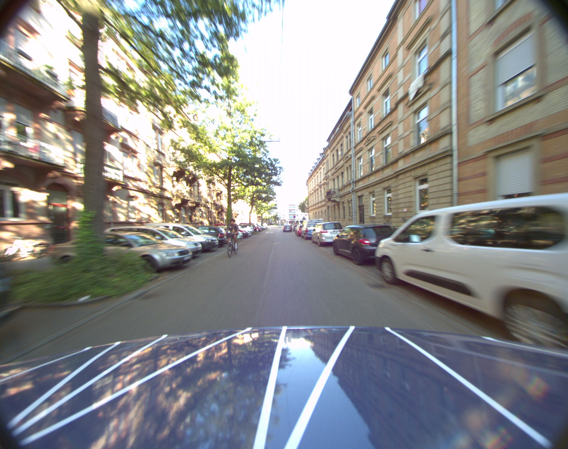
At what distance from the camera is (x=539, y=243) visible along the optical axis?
333cm

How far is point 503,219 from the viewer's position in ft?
8.11

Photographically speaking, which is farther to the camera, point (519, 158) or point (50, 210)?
point (50, 210)

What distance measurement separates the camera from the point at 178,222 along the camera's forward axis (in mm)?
23902

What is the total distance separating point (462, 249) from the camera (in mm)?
3021

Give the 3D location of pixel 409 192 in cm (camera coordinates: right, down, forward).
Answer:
(743, -204, 1189)

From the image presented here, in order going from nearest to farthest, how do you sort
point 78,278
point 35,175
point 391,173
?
point 78,278, point 35,175, point 391,173

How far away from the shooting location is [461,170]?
28.4 feet

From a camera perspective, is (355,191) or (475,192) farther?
(355,191)

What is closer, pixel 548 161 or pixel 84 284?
pixel 84 284

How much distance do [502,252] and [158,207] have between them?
23.3 m

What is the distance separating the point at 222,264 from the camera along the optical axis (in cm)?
888

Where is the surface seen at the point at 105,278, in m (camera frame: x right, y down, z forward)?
(-4.51, 1.29, 5.01)

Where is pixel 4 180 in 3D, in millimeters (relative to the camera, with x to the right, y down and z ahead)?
(-12451, -2038, 8864)

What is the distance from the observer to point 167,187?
70.5 feet

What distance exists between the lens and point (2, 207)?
9819 mm

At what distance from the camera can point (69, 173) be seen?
11.4 m

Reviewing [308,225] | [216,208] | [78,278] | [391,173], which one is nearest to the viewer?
[78,278]

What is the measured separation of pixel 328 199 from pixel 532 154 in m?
21.2

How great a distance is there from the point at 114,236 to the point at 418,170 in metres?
14.5

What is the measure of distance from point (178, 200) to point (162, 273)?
57.1 ft

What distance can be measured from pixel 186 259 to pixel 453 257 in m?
7.63

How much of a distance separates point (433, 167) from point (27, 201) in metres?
19.9
